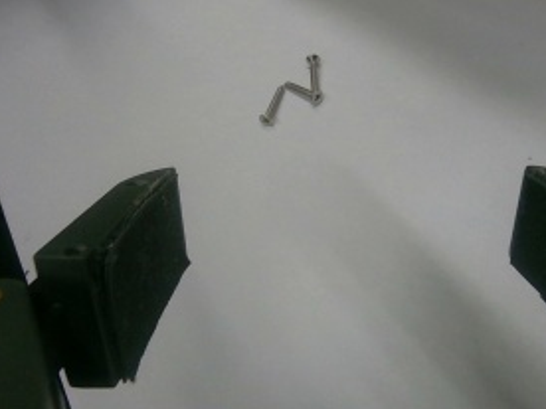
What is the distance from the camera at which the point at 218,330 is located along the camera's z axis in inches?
6.42

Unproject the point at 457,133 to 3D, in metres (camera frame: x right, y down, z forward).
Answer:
(0.074, -0.029, 0.165)

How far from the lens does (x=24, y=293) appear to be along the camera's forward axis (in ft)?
0.23

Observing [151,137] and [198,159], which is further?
[151,137]

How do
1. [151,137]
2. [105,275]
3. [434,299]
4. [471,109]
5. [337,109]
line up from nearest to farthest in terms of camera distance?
1. [105,275]
2. [434,299]
3. [471,109]
4. [337,109]
5. [151,137]

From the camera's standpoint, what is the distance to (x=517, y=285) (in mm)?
130

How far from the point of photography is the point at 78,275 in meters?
0.07

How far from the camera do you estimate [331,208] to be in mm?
171

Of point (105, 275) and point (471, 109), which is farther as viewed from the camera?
point (471, 109)

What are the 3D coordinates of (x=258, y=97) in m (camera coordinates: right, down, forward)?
(-0.007, -0.054, 0.219)

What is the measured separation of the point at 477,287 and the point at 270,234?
8.1 cm

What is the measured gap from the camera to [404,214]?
157mm

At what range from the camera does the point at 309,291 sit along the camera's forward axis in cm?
15.7

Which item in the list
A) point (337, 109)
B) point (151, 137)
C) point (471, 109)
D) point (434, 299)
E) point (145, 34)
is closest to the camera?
point (434, 299)

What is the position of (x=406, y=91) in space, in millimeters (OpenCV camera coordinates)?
(60, -50, 186)

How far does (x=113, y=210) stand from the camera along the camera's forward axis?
0.264 feet

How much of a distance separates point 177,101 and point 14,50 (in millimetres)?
182

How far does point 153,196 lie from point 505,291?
0.11m

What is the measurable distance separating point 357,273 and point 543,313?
0.198 feet

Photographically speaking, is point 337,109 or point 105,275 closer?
point 105,275

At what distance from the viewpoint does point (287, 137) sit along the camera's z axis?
198 mm

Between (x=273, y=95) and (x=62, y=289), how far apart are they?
165mm

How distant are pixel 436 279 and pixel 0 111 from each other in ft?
0.98
